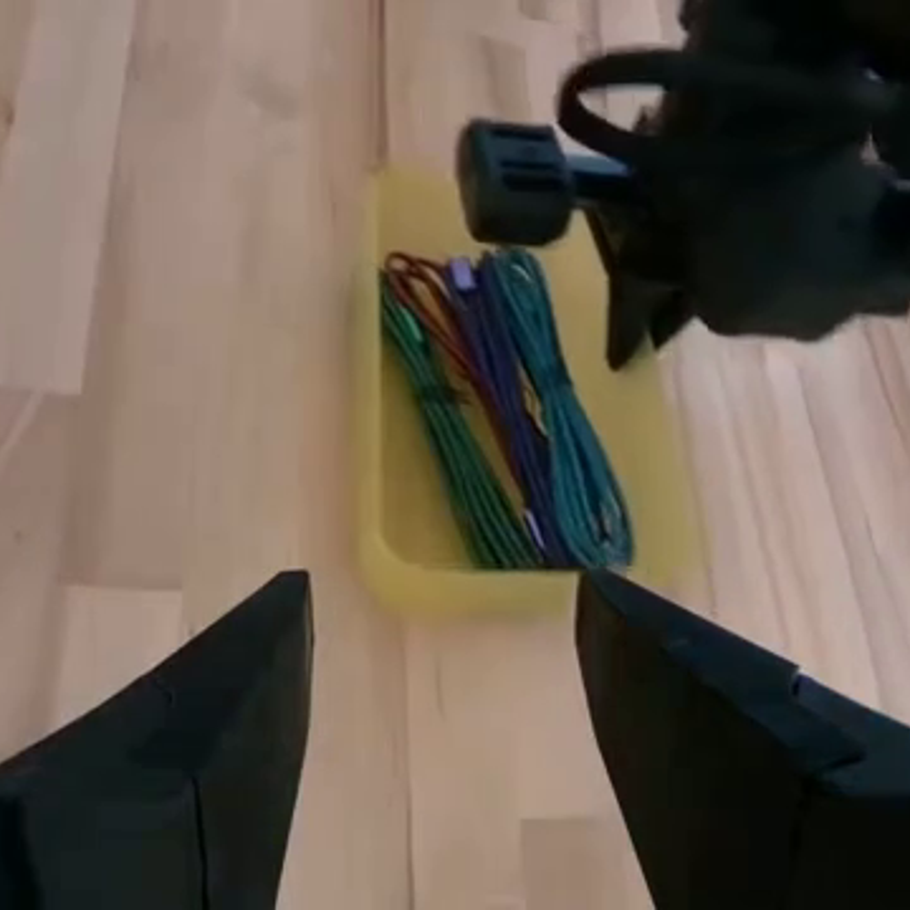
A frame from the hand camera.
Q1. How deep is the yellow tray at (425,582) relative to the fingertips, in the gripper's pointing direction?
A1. approx. 0.216 metres

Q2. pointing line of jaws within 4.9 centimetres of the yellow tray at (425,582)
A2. nope

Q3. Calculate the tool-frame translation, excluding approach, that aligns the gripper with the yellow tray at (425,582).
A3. right by 0.009 metres; down by 0.118 metres

